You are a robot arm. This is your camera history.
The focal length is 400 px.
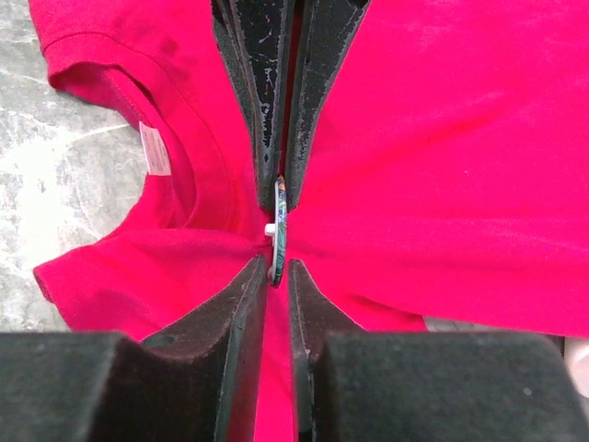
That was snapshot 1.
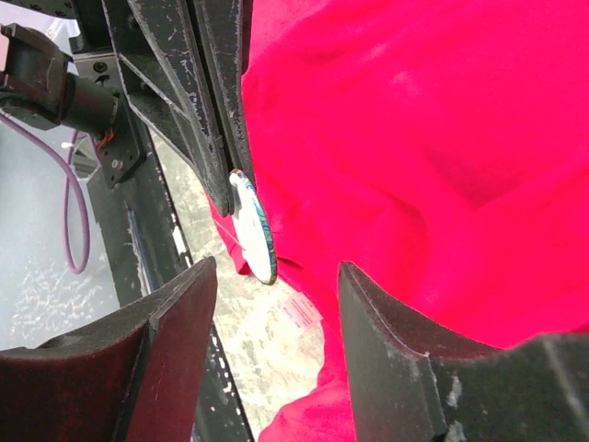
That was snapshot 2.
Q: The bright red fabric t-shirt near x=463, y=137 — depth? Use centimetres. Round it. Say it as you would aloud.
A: twenty-six centimetres
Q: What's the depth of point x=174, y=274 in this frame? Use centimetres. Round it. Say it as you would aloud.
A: forty-one centimetres
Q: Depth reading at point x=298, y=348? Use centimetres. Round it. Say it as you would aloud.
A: thirty-two centimetres
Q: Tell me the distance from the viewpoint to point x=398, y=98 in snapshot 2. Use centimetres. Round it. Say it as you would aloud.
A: twenty-nine centimetres
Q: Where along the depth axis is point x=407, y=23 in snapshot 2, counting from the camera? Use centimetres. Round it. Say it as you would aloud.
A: thirty centimetres
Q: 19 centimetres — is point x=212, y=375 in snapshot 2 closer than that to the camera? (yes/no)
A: no
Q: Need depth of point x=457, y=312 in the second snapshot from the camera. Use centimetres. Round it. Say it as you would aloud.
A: twenty-two centimetres
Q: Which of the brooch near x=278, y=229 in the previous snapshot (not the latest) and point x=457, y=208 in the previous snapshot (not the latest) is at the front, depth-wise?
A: the brooch near x=278, y=229 in the previous snapshot (not the latest)
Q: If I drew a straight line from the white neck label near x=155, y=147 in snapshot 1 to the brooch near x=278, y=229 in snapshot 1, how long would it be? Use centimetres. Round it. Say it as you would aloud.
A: thirteen centimetres
